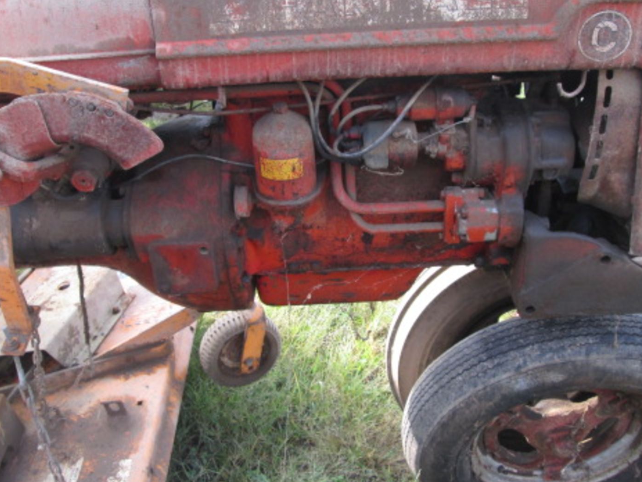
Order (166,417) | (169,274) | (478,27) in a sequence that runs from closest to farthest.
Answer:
(478,27), (169,274), (166,417)

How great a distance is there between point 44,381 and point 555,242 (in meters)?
1.49

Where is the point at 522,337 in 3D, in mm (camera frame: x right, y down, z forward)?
(549, 263, 2146)

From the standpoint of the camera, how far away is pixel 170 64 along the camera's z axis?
1677 mm

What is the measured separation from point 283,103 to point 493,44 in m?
0.49

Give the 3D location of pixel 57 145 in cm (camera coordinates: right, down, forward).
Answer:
(-55, -20, 162)

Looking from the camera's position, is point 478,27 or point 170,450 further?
point 170,450

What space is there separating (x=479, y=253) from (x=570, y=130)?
440 millimetres

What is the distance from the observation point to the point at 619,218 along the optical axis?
2049 mm

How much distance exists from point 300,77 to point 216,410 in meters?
1.47

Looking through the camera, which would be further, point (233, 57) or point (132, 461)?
point (132, 461)

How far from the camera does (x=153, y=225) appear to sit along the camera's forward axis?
196 cm

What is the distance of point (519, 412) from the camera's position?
7.46 ft

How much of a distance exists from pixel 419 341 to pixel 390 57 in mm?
1171

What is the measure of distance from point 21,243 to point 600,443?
5.79ft

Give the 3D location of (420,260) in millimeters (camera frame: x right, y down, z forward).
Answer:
(275, 53, 2174)

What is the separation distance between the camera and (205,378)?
294 cm

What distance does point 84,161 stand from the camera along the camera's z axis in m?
1.77

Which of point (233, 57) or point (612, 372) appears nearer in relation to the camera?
point (233, 57)

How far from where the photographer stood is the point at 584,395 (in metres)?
2.48

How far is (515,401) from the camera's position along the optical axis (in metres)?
2.12

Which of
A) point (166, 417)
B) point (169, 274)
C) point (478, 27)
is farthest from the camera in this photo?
point (166, 417)

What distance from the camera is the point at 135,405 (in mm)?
2432
